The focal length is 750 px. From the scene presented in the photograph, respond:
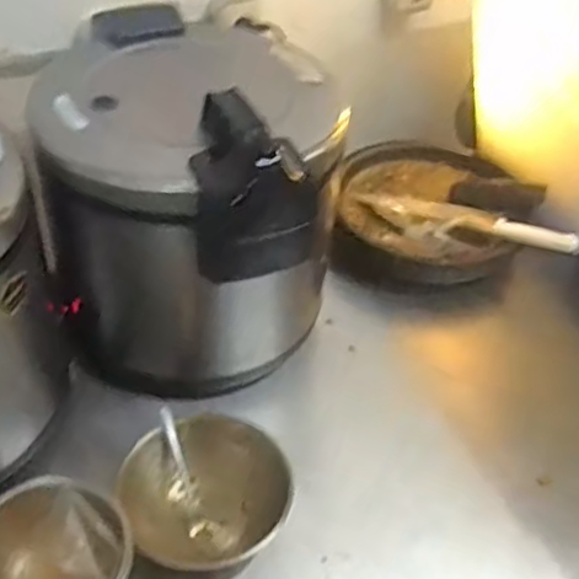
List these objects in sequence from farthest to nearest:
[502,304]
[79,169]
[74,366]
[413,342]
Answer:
[502,304] > [413,342] > [74,366] > [79,169]

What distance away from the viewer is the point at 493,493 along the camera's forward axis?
901mm

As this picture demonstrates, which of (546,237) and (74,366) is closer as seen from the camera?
(74,366)

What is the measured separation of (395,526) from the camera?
867 millimetres

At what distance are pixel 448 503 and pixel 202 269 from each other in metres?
0.40

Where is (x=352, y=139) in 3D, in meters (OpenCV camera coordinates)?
(0.122, -0.293, 1.491)

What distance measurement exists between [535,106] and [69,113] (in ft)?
2.41

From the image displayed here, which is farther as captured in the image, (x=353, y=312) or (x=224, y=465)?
(x=353, y=312)

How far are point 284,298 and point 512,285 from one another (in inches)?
16.41

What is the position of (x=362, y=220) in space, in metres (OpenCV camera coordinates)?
(0.116, -0.110, 1.216)

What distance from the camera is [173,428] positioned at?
0.89m

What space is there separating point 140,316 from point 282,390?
22.9cm

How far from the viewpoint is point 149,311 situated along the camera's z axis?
946 mm

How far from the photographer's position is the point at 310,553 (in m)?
0.86

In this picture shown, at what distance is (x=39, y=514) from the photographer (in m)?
0.80

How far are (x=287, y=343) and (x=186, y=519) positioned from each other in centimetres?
27.1

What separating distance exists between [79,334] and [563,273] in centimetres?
74.6

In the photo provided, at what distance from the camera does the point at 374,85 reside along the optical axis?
4.742ft

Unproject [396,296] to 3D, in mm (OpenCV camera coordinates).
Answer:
(166, 12, 1175)

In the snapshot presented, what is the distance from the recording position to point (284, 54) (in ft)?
3.04

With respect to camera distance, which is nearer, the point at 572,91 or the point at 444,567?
the point at 444,567

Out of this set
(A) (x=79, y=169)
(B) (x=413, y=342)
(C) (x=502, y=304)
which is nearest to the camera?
(A) (x=79, y=169)

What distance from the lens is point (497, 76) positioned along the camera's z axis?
1212mm
